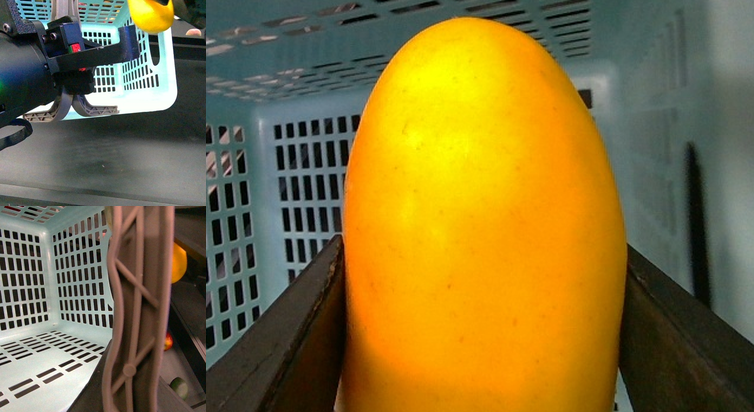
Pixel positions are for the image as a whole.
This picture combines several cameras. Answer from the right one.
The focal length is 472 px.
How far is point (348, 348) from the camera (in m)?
0.083
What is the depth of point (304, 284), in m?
0.078
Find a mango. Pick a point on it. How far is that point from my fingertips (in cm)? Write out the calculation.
Where the fingertips would meet: at (463, 246), depth ≈ 10.0 cm
Mango: at (479, 206), depth ≈ 7.1 cm
Ahead = object depth − fingertip depth = 7.1 − 10.0 = -2.9 cm
Right of the fingertips ≈ 0.0 cm
Down from the fingertips ≈ -1.3 cm
Straight-line distance = √(ahead² + right² + down²) = √((-2.9)² + 0.0² + (-1.3)²) = 3.2 cm
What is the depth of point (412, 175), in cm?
7.4
